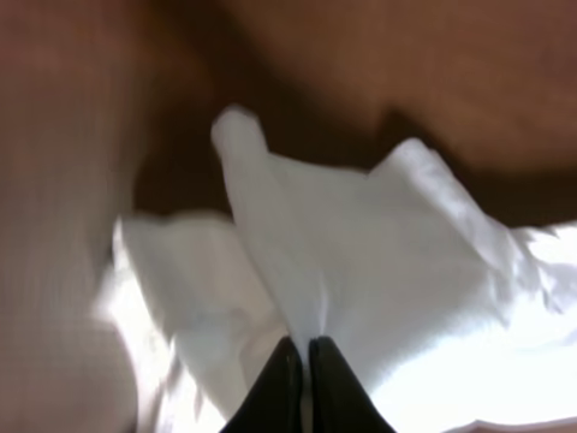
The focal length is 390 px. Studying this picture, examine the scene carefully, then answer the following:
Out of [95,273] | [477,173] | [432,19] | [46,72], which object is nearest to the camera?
[46,72]

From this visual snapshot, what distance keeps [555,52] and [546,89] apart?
0.084ft

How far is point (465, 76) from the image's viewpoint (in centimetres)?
24.8

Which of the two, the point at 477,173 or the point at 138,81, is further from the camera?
the point at 477,173

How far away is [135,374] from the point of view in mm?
224

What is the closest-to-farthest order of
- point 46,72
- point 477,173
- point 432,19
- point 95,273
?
point 46,72
point 95,273
point 432,19
point 477,173

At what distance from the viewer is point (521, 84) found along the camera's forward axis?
0.26 meters

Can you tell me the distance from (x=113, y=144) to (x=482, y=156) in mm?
234

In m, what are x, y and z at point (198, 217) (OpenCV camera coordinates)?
(-0.050, 0.000, 0.220)

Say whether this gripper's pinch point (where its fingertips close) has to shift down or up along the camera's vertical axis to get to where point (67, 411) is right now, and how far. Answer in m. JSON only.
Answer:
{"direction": "down", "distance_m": 0.077}

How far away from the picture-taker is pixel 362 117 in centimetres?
23.4

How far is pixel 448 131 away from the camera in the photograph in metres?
0.25

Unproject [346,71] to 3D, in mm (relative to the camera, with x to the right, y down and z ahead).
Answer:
(34, -84, 225)

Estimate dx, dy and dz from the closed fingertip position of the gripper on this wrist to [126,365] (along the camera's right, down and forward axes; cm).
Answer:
(-9.6, 5.2, 13.3)

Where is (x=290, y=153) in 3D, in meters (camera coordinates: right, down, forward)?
(0.001, -0.036, 0.227)

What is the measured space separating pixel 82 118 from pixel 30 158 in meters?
0.03

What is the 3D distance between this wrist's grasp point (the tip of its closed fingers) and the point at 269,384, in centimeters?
2.9

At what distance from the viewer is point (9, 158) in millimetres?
188

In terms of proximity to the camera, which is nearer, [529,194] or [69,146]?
[69,146]

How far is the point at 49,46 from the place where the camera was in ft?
0.60

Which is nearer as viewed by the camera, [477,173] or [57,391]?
[57,391]

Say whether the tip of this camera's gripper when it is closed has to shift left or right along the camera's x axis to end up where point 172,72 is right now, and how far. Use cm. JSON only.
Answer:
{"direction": "left", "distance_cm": 6.2}

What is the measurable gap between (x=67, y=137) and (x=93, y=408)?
0.15 metres

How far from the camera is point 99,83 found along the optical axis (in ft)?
0.63

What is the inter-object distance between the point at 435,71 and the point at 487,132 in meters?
0.06

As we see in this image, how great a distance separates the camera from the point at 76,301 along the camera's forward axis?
0.21 metres

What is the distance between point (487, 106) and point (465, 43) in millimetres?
45
